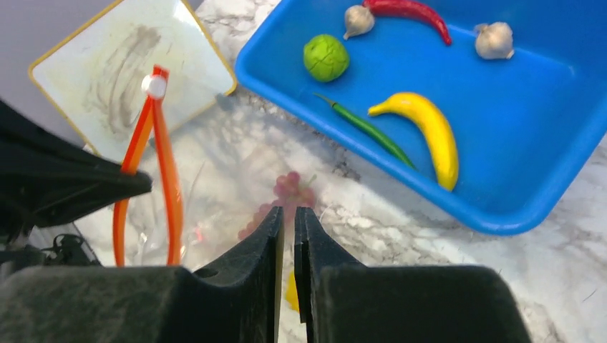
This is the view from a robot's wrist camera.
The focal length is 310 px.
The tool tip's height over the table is 28.5 centimeters.
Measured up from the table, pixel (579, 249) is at 0.0 centimeters.
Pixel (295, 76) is 3.1 centimeters above the table.
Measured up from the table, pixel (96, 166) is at 26.6 centimeters.
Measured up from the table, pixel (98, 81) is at 11.7 centimeters.
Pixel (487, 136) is 0.0 centimeters above the table.
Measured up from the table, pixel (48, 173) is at 29.0 centimeters.
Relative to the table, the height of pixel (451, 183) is 2.7 centimeters.
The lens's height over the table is 42.1 centimeters.
